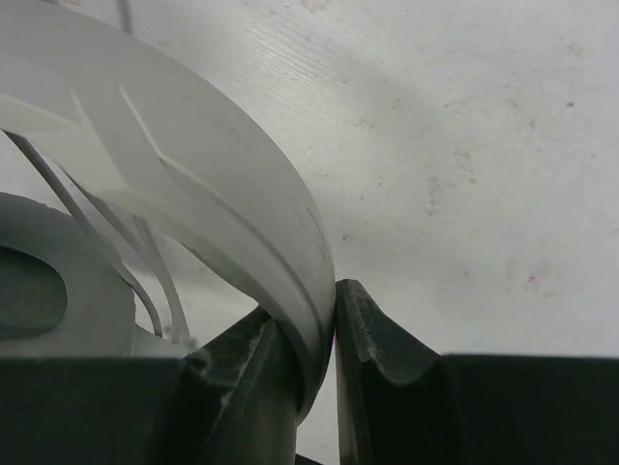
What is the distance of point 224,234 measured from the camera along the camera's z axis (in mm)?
80

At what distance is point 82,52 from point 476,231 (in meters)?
0.28

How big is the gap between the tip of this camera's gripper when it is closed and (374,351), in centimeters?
7.1

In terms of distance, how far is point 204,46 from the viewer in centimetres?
27.0

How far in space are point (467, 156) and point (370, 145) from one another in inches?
2.77

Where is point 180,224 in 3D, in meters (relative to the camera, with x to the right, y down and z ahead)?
(-0.023, -0.001, 0.075)

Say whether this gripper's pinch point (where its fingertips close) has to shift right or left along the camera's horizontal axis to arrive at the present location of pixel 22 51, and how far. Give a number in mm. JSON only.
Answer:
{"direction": "left", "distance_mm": 53}

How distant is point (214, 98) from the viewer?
0.313 feet

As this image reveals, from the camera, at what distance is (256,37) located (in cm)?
27.0

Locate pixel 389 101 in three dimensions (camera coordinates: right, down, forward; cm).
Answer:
(5.5, -8.9, 28.3)

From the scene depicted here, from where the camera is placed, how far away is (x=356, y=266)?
30.9 centimetres

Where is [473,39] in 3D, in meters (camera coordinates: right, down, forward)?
(0.110, -0.130, 0.276)

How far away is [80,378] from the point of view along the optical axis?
0.03 m

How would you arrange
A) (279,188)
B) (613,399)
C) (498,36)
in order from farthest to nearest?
1. (498,36)
2. (279,188)
3. (613,399)

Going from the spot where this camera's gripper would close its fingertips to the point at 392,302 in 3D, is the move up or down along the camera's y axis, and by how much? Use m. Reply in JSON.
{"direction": "down", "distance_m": 0.035}

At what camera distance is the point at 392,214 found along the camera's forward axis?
30.1 cm

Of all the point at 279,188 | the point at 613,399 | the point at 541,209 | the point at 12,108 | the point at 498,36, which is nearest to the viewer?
the point at 613,399

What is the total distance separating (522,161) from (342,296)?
0.24m

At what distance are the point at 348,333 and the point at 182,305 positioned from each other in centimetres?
23.9

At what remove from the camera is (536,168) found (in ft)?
0.98

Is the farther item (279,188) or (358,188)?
(358,188)

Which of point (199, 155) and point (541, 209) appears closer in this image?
point (199, 155)

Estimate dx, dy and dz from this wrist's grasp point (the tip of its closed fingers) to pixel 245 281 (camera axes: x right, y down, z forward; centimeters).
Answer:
(-1.6, -0.8, -6.5)

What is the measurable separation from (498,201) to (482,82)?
8.5cm

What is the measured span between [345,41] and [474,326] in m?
0.23

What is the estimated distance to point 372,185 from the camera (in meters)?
0.30
